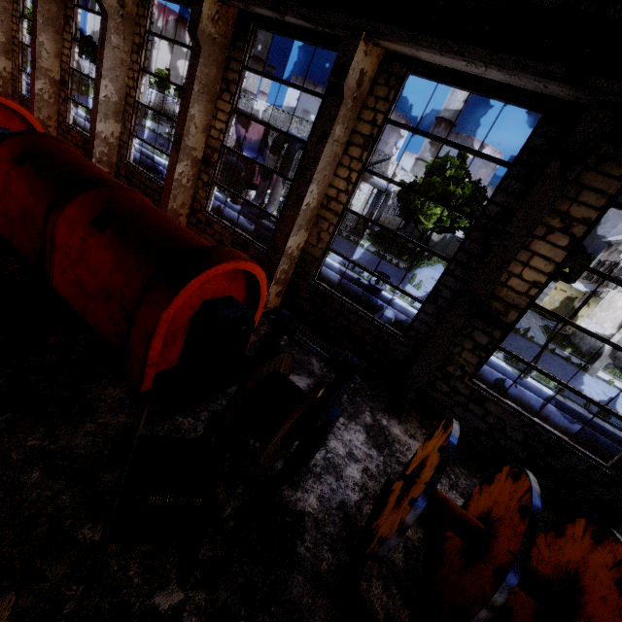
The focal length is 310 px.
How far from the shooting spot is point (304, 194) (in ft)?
23.8

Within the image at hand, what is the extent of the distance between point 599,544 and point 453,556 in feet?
5.06

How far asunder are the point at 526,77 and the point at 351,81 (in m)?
3.09

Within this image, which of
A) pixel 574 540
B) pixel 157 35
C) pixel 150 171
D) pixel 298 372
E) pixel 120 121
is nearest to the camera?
pixel 574 540

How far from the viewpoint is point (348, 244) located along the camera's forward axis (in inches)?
1012

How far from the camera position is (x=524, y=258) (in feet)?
19.7

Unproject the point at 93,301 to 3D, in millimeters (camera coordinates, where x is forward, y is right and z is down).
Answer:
(5367, -3749, -159)

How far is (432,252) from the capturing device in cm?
684

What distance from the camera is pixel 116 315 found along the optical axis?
16.7 feet

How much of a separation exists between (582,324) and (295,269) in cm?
3176

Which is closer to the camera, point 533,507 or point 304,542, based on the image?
point 533,507

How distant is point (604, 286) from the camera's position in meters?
29.3

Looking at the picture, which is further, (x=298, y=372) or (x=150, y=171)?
(x=150, y=171)

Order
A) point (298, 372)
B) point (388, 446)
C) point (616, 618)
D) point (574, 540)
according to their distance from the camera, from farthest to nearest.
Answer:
point (298, 372) → point (388, 446) → point (574, 540) → point (616, 618)

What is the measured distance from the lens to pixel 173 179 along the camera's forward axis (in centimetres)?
934

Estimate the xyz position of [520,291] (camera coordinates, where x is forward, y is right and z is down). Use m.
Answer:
(6.14, 4.13, -0.39)

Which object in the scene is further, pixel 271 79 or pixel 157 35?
pixel 157 35

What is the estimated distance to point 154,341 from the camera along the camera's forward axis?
14.5ft

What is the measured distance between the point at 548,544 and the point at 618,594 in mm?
1247

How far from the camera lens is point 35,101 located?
1262 cm

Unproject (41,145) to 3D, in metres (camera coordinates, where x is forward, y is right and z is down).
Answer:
(6.68, -5.79, -3.56)

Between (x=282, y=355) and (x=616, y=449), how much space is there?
10.0 meters

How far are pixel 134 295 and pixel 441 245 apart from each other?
153ft
